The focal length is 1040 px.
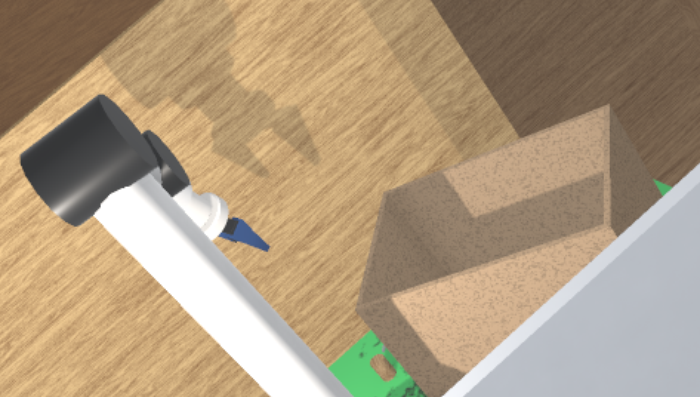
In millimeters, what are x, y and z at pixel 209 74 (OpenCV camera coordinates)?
(-250, -219, 1849)

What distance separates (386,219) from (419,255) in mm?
96

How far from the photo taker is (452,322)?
4.722 feet

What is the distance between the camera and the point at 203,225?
1557 mm

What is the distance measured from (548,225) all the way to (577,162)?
0.133m

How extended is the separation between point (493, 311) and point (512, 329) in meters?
0.042

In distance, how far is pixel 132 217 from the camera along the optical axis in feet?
3.648

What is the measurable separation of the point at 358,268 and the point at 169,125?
495 mm

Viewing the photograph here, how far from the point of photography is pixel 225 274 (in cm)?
118.9

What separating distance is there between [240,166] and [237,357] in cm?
73.0

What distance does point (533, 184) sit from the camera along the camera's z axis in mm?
1579

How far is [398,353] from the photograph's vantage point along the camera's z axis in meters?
1.501

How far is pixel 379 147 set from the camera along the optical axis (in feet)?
6.636

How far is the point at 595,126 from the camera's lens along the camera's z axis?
149.2cm

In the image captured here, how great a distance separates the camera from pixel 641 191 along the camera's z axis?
146.3cm

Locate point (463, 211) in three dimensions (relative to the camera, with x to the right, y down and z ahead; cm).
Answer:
(17.9, 2.0, 163.7)

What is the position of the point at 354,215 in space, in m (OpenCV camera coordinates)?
(0.009, 0.033, 2.046)
